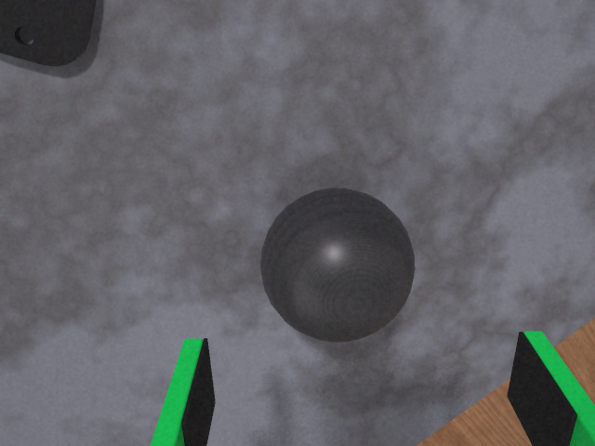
Query: distance camera the ball seen at (337, 265)
Result: 11.4 centimeters
Query: The spot at (457, 436) vs the spot at (480, 72), which is nearer the lens?
Result: the spot at (480, 72)
Query: Estimate how far from the lens the spot at (254, 213) is.
Result: 14.5 centimeters
Query: What's the depth of the spot at (265, 309) in this frame?
Result: 15.9 centimeters
Query: Straight-line distance, the spot at (265, 309) to the ball seen at (337, 265)?
Result: 5.2 centimeters
Query: What's the camera's distance to the spot at (85, 238)?
Result: 13.9 centimeters
